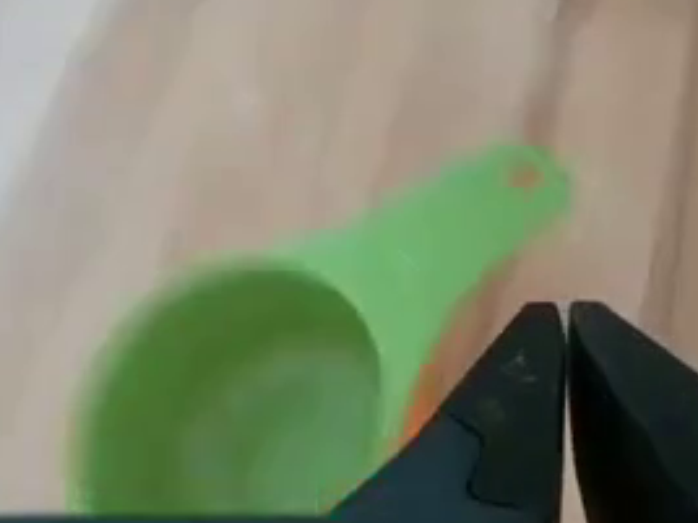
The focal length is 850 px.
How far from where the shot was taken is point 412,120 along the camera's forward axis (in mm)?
285

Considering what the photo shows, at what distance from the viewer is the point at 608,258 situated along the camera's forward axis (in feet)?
0.789

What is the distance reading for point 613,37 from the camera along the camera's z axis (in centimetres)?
27.3

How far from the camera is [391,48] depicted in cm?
30.2

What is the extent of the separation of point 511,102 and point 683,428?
0.721ft

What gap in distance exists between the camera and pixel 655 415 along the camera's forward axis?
0.230 ft

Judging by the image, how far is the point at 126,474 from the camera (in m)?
0.213

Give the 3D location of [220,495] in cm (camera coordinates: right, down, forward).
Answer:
(-3.3, 6.2, 23.7)

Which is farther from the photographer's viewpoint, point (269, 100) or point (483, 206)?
point (269, 100)

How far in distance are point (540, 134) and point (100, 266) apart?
154mm

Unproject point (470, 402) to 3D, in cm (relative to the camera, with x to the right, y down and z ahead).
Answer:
(1.1, 1.3, 7.6)

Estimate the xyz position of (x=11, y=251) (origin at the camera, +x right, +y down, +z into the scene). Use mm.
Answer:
(-116, -4, 318)

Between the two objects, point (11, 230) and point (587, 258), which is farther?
point (11, 230)

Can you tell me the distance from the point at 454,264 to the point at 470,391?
0.121 metres

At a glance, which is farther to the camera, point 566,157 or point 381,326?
point 566,157

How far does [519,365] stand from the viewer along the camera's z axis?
0.274ft

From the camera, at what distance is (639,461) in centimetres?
6.9

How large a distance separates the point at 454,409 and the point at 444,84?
0.227 meters

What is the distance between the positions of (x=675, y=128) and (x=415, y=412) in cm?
12.9

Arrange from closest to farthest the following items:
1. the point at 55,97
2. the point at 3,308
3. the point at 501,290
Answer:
the point at 501,290 < the point at 3,308 < the point at 55,97

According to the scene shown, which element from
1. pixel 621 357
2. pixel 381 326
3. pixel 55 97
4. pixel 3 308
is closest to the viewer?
pixel 621 357

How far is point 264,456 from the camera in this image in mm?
242

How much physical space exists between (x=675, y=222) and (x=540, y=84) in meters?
0.068
